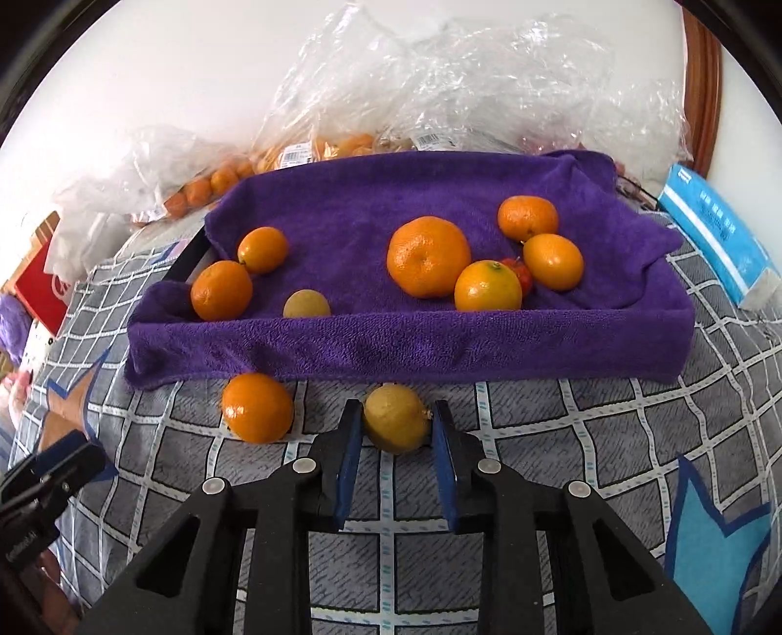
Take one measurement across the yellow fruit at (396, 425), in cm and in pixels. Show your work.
True size ≈ 2.7 cm
Endpoints: (395, 384), (398, 454)
Size in the image = √((398 - 395)² + (454 - 384)²) = 70 px
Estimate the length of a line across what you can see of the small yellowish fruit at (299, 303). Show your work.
True size ≈ 2.2 cm
Endpoints: (284, 305), (328, 301)
Size in the image = √((328 - 284)² + (305 - 301)²) = 44 px
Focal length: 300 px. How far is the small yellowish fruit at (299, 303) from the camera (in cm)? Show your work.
Distance from the camera = focal length × true size / size in the image = 300 × 2.2 / 44 = 15.0 cm
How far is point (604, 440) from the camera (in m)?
0.104
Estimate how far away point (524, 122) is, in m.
0.230
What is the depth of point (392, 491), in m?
0.106
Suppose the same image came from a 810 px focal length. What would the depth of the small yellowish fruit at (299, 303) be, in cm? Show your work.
Distance from the camera = focal length × true size / size in the image = 810 × 2.2 / 44 = 40.5 cm
